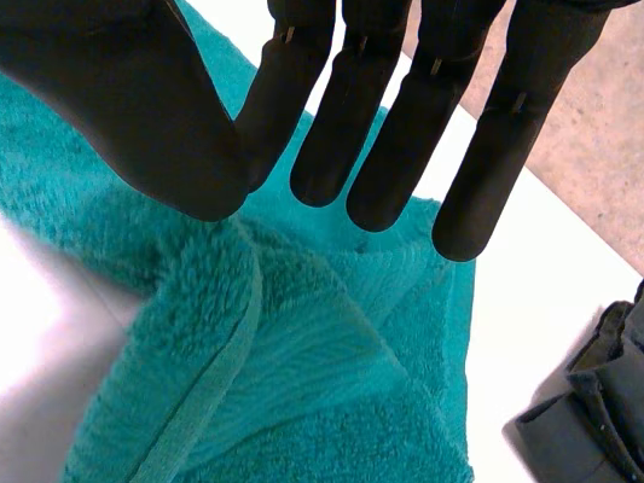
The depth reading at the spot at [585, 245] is 479 millimeters.
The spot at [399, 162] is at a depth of 128 millimeters.
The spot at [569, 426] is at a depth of 246 millimeters.
